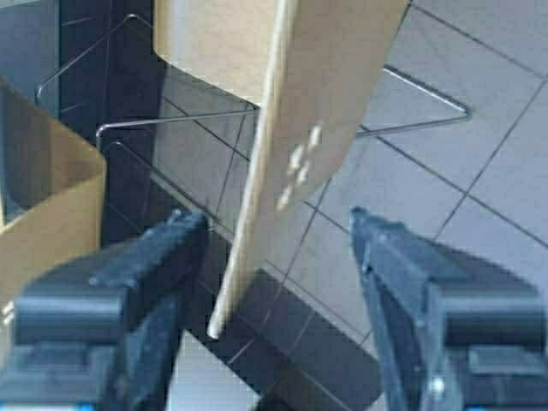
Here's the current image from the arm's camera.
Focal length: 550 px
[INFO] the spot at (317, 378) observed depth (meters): 1.67
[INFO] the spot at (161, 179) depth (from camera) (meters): 1.65
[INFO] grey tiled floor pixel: (497, 171)
